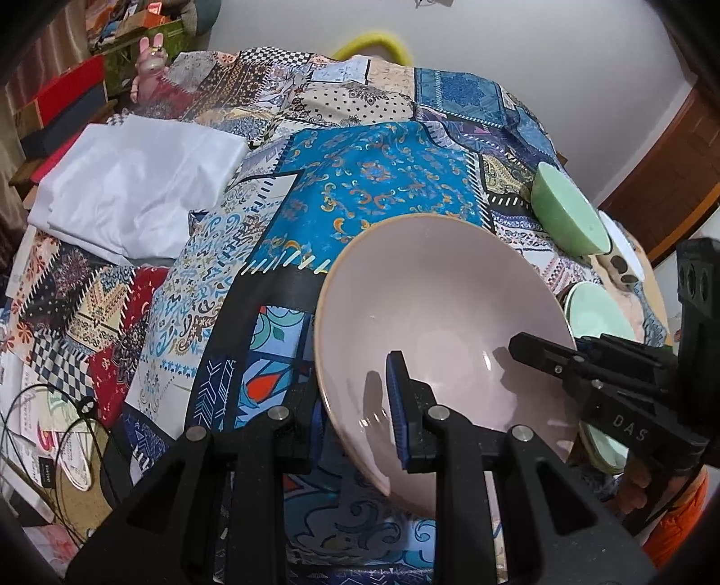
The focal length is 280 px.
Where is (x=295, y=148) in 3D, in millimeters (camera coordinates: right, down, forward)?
(-78, -170, 291)

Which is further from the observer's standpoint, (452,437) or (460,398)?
(460,398)

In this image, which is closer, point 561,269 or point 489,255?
point 489,255

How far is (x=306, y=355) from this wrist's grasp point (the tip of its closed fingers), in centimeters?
3.2

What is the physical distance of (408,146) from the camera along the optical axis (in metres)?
0.293

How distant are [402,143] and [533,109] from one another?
1.670 meters

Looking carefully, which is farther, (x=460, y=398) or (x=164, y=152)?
(x=164, y=152)

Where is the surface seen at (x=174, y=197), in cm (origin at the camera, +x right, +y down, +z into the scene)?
(-28.5, -14.2, 33.5)

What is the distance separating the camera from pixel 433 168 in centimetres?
28.4

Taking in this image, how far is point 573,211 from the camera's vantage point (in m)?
0.303

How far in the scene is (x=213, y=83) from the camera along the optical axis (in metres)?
0.530

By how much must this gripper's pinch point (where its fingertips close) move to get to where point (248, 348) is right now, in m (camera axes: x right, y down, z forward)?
(-0.063, -0.003, 0.013)

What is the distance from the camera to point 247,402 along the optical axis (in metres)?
0.128

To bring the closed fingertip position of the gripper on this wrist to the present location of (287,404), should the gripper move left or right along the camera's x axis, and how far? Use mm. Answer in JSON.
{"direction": "left", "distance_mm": 24}

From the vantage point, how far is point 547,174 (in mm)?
288

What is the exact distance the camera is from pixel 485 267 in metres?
0.163

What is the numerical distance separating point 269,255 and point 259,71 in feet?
2.527

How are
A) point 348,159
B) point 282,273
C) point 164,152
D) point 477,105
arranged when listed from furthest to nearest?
point 477,105, point 164,152, point 348,159, point 282,273

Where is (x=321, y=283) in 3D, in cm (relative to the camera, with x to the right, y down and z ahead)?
(-2.4, -0.5, 16.5)

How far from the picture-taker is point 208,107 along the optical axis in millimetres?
483

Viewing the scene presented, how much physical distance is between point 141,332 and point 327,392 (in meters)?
0.244

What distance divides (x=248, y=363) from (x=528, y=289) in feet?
0.580

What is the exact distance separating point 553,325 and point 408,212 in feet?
0.468

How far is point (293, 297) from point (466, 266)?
10.7cm

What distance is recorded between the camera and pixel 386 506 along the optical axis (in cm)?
11.1

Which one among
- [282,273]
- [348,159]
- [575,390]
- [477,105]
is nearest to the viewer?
[575,390]

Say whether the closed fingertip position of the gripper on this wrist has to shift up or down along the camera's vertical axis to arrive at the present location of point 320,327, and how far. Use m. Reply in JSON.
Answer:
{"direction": "up", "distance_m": 0.022}
